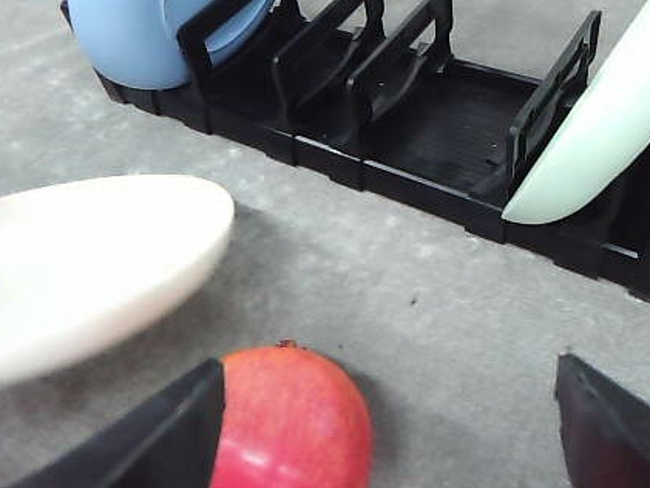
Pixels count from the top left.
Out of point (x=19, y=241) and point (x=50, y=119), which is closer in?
point (x=19, y=241)

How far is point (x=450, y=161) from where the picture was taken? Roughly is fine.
around 40 cm

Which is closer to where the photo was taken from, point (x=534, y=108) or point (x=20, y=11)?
point (x=534, y=108)

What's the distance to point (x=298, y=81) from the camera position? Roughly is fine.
around 44 cm

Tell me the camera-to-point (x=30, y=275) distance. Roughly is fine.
around 36 cm

